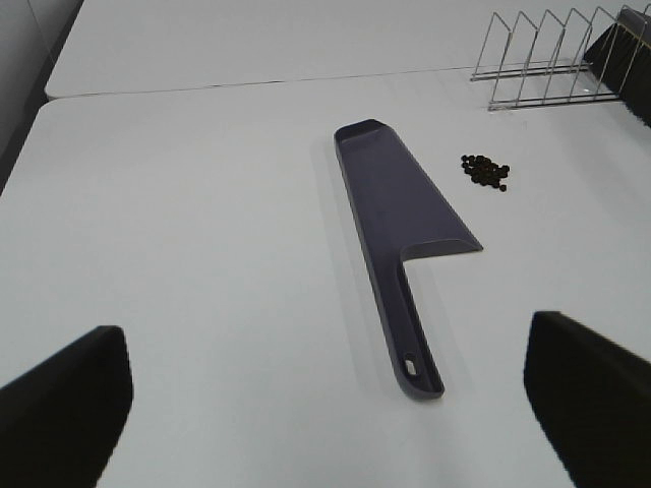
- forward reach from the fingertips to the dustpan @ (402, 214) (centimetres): 36.3
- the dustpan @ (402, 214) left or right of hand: right
